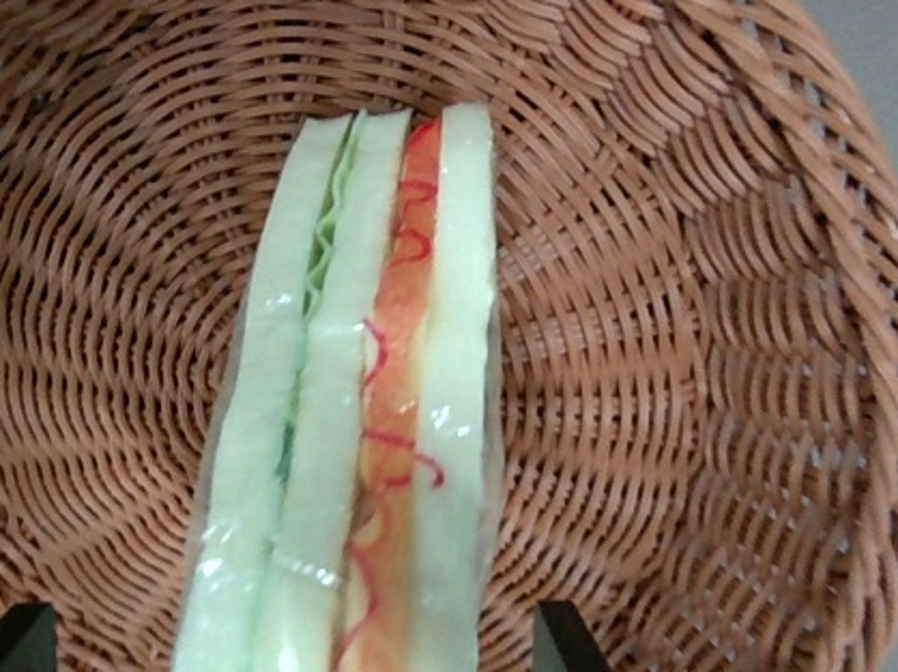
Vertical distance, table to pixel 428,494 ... 95 mm
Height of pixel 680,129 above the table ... 26 mm
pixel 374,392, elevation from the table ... 87 mm
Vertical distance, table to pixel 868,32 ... 0 mm
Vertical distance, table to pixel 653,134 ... 19 mm
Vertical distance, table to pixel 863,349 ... 52 mm
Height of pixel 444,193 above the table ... 56 mm
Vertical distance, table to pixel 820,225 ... 50 mm
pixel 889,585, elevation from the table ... 55 mm
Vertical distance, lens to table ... 234 mm
